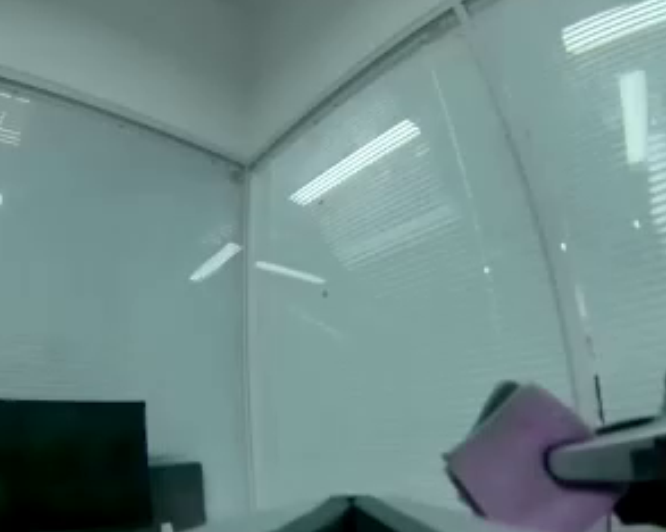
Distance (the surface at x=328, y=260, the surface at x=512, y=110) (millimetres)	727
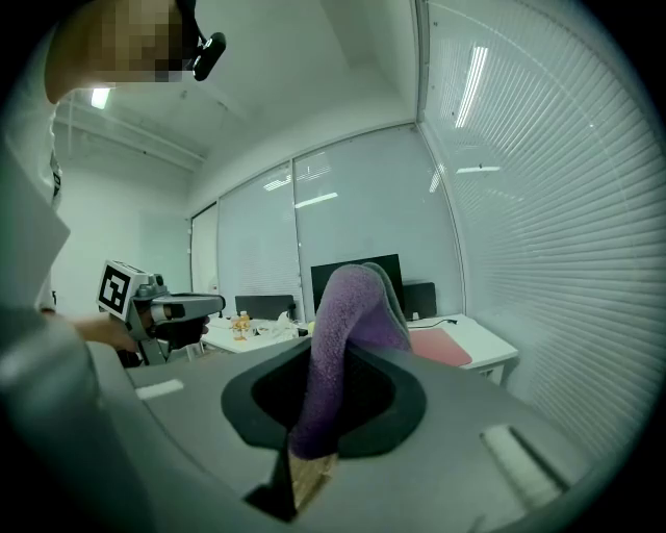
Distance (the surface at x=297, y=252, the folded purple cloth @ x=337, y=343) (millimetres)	1392
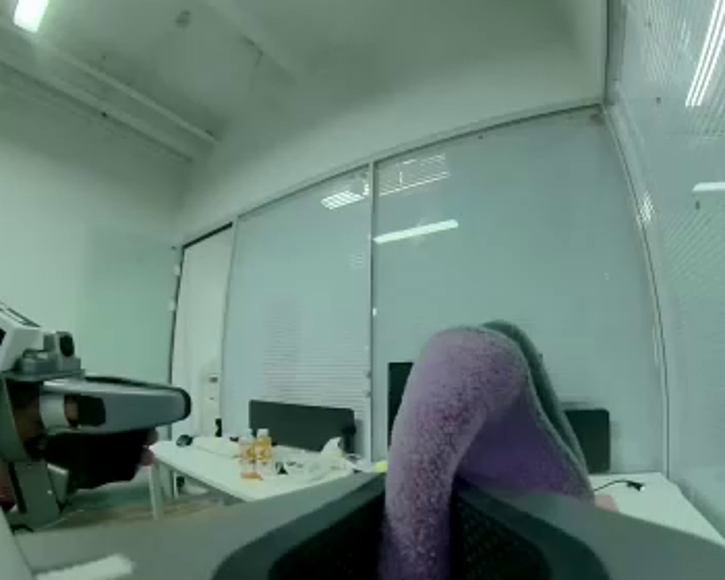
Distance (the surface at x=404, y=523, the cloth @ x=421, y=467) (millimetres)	18
